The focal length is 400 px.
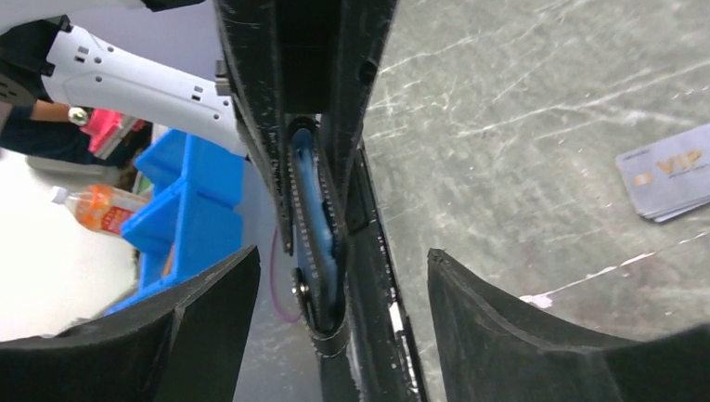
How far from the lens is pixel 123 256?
232.3 cm

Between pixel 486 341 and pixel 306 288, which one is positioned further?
pixel 306 288

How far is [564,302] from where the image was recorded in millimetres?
329

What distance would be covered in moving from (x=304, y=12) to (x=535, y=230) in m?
0.29

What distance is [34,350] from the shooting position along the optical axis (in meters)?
0.05

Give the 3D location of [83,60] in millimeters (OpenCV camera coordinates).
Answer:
(-250, -129, 369)

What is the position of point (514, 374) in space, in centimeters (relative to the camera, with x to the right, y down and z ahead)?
(2.6, 2.9, 6.6)

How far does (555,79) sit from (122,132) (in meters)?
1.31

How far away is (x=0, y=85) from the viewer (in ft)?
1.16

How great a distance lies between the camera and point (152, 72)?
39.5 centimetres

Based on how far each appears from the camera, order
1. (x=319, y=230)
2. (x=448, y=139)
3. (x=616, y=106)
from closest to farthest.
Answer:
1. (x=319, y=230)
2. (x=616, y=106)
3. (x=448, y=139)

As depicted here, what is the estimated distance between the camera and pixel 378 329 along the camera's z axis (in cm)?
43.2

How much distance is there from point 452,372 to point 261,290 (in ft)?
1.64

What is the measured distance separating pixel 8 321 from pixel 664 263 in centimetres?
243.1

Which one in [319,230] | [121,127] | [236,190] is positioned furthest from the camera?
[121,127]

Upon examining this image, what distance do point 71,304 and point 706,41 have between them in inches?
99.06

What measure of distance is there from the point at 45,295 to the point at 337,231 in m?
2.42

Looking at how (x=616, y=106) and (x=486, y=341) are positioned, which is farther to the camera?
(x=616, y=106)

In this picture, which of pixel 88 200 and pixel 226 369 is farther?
pixel 88 200

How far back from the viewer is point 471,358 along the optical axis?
0.09 meters

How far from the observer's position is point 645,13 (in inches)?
14.57

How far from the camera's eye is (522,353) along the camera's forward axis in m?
0.06

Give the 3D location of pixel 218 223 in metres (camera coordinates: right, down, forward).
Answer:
(-0.212, 0.035, 0.624)
